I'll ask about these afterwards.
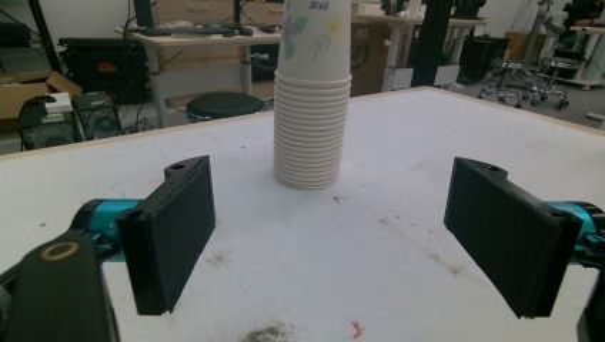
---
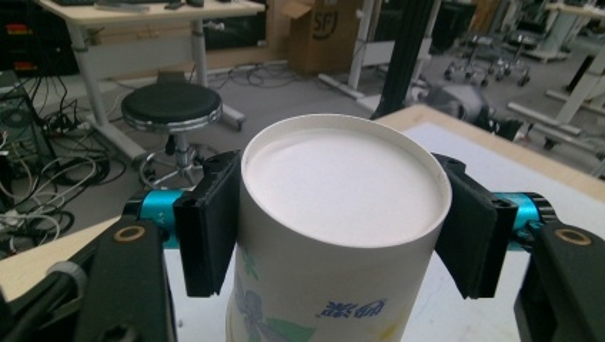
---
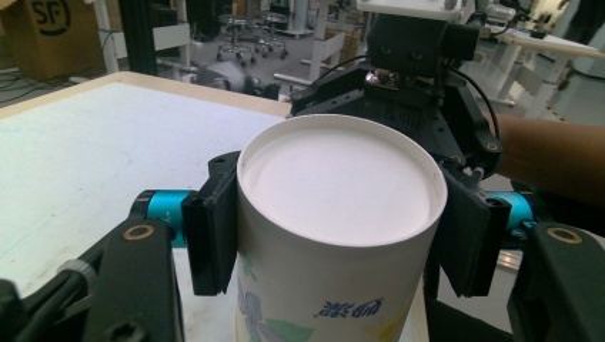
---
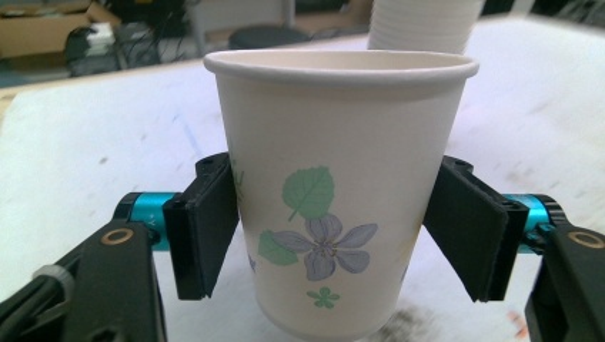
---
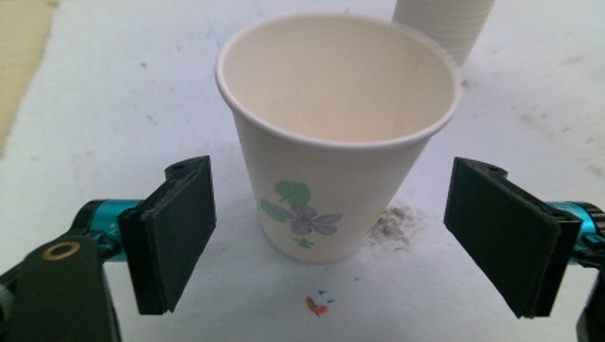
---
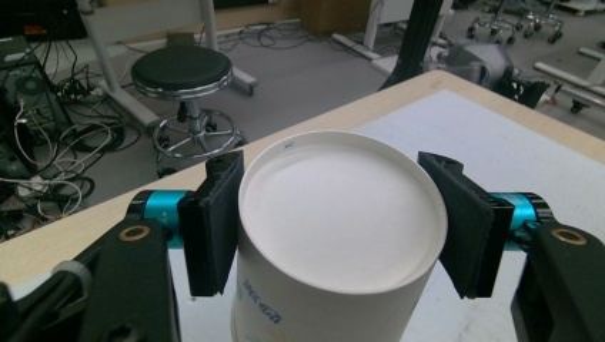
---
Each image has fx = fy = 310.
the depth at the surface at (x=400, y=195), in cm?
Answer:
9.0 centimetres
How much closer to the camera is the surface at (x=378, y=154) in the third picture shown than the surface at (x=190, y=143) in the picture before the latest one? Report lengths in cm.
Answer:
9.3 centimetres
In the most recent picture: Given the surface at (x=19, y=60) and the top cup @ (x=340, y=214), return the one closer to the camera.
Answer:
the top cup @ (x=340, y=214)
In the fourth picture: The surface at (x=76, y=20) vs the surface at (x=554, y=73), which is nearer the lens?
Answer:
the surface at (x=554, y=73)
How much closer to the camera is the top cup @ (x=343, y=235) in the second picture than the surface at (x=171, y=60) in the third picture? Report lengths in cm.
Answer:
259.2 centimetres
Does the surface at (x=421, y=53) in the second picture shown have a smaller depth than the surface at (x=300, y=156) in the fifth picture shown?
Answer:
no
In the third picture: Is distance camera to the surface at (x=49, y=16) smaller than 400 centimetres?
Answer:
yes
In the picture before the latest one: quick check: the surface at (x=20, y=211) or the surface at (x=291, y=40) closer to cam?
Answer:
the surface at (x=291, y=40)
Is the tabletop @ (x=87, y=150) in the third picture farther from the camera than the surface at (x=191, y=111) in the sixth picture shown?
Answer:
no
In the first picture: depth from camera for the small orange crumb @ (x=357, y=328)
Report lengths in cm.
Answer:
18.2 centimetres
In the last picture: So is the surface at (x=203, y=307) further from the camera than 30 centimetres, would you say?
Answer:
no
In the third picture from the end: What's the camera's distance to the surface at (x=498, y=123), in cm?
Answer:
26.7 centimetres
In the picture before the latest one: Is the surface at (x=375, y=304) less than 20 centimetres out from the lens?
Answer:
yes
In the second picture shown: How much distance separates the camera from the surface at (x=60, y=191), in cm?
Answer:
122.2 centimetres
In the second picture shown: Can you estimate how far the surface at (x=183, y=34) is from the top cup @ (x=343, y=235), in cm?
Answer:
185.5 centimetres
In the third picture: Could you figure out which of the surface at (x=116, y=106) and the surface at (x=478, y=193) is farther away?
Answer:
the surface at (x=116, y=106)
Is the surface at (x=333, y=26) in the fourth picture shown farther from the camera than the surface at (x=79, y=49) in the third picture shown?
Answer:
yes
